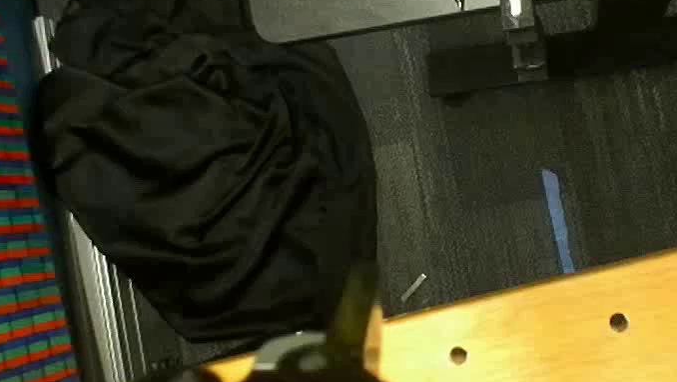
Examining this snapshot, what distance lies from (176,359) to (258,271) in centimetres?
25.3

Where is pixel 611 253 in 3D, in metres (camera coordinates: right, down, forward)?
(0.447, 0.103, 1.153)

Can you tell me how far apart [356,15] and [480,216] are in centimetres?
79.4

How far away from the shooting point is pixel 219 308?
1.333 m

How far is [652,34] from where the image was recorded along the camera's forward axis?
1.087 meters

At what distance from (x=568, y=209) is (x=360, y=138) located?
1.238 feet

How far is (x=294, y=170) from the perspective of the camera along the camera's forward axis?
1.291 metres

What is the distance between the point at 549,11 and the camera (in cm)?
116.2

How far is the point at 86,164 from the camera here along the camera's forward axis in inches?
54.01

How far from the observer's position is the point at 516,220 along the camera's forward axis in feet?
3.959

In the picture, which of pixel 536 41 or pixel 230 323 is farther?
pixel 230 323

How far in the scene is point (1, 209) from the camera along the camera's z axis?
1230 millimetres

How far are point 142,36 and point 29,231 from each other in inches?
15.23

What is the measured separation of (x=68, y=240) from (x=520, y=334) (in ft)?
3.762

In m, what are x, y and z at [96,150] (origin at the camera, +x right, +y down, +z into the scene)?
(-0.423, -0.072, 1.375)

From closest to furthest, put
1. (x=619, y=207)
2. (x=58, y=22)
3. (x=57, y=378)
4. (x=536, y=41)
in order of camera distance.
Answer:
(x=536, y=41)
(x=619, y=207)
(x=57, y=378)
(x=58, y=22)

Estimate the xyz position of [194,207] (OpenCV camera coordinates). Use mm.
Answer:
(-249, 29, 1341)

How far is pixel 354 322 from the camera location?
131 millimetres

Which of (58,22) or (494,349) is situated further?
(58,22)

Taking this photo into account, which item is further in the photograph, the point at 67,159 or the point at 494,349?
the point at 67,159

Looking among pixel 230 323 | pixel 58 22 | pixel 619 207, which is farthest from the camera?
pixel 58 22

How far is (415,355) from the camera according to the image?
0.368 m

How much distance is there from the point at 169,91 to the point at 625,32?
78.1cm
